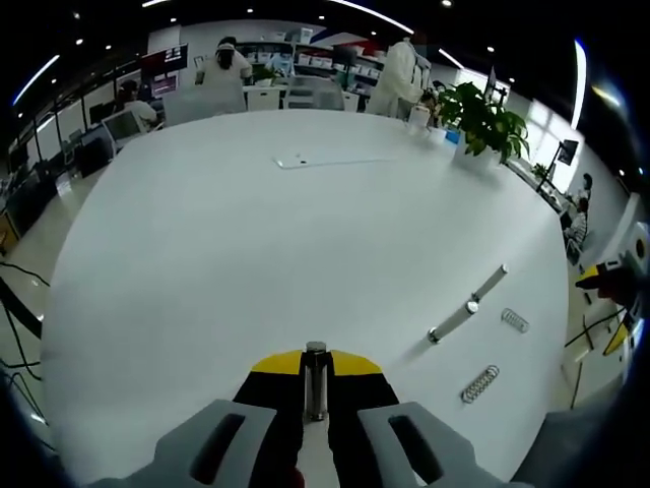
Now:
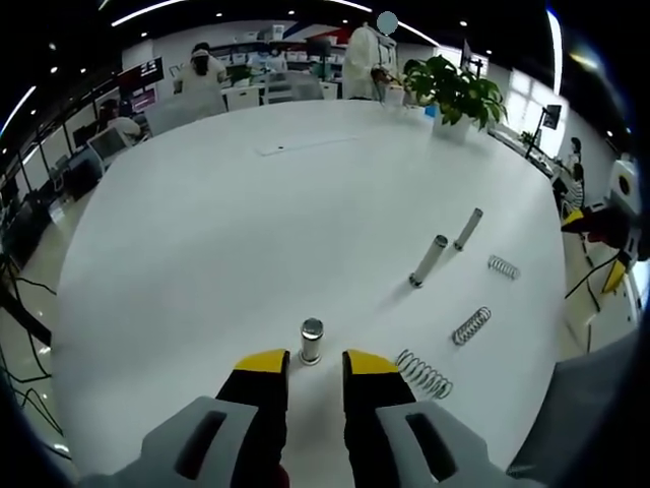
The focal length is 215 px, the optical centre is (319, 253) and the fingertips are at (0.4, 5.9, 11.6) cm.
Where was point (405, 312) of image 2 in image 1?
[421, 369]
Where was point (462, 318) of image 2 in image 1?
[471, 376]
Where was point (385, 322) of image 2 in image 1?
[400, 378]
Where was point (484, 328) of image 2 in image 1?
[491, 386]
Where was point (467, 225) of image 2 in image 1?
[489, 279]
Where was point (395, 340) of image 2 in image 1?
[408, 396]
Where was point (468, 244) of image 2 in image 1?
[486, 296]
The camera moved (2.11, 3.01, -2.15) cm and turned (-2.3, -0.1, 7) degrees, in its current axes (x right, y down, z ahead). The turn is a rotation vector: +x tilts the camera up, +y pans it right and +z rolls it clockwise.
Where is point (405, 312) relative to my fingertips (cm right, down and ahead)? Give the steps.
Match in image 1: (421, 369)
Lens distortion: too large to triangulate
Depth ≈ 17.3 cm
Right of the camera ≈ 7.6 cm
Down from the camera ≈ 5.2 cm
Offset = (right, down, depth) − fingertips = (7.6, 5.2, 17.3) − (0.4, 5.9, 11.6) = (7.2, -0.7, 5.7) cm
Between the fingers? no
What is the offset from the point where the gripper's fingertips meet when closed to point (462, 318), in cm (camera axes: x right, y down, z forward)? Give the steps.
Match in image 1: (471, 376)
Lens distortion: too large to triangulate
Depth ≈ 16.7 cm
Right of the camera ≈ 13.8 cm
Down from the camera ≈ 6.3 cm
Offset = (right, down, depth) − fingertips = (13.8, 6.3, 16.7) − (0.4, 5.9, 11.6) = (13.4, 0.4, 5.1) cm
Between the fingers? no
